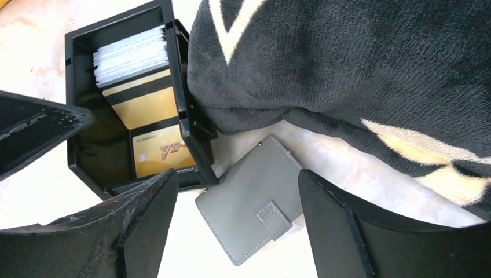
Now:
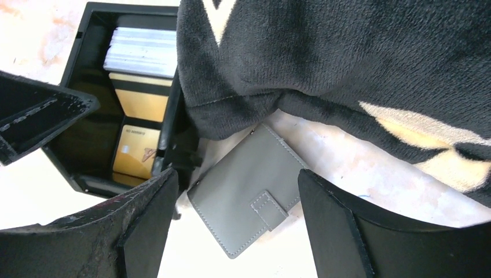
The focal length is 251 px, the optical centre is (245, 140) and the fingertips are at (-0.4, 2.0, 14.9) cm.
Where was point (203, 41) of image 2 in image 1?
[213, 60]
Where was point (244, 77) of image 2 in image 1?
[253, 93]
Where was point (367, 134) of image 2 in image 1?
[370, 149]
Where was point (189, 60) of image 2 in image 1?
[200, 72]
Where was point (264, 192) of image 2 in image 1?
[269, 203]
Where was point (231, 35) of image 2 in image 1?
[241, 55]
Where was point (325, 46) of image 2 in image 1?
[329, 70]
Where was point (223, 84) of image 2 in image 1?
[230, 97]
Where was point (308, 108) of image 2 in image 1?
[313, 123]
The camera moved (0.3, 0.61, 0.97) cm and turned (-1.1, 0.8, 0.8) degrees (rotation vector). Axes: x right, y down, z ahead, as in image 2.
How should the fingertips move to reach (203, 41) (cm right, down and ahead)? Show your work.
In image 1: (213, 60)
Lens distortion: small
Without the rotation = (213, 60) rotated by (1.1, -0.8, -0.8) degrees = (208, 55)
Parallax in y = 55 - 41 = 14 px
Pixels from centre = 55 - 140 = -85 px
Depth = (focal length * move down - pixels from centre * move ahead) / parallax = (251 * 0.61 - (-85) * 0.97) / 14 = (153.11 - (-82.45)) / 14 = 235.56 / 14 = 16.8 cm
Right of the camera = (x - centre x) * depth / focal length = (203 - 245) * 16.8 / 251 = -2.8 cm
Down from the camera = (y - centre y) * depth / focal length = (41 - 140) * 16.8 / 251 = -6.6 cm
From the fingertips = (right, down, depth) - fingertips = (-2.8, -6.6, 16.8) - (-0.4, 2.0, 14.9) = (-2.4, -8.6, 1.9) cm
Between the fingers? no
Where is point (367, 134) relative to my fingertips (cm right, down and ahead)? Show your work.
In image 1: (370, 149)
Lens distortion: small
Without the rotation = (370, 149) rotated by (1.1, -0.8, -0.8) degrees = (366, 142)
Parallax in y = 142 - 134 = 8 px, too small to triangulate
Depth: about 18.6 cm
Right of the camera = (x - centre x) * depth / focal length = (367 - 245) * 18.6 / 251 = 9.0 cm
Down from the camera = (y - centre y) * depth / focal length = (134 - 140) * 18.6 / 251 = -0.4 cm
From the fingertips = (right, down, depth) - fingertips = (9.0, -0.4, 18.6) - (-0.4, 2.0, 14.9) = (9.4, -2.4, 3.7) cm
Between the fingers? no
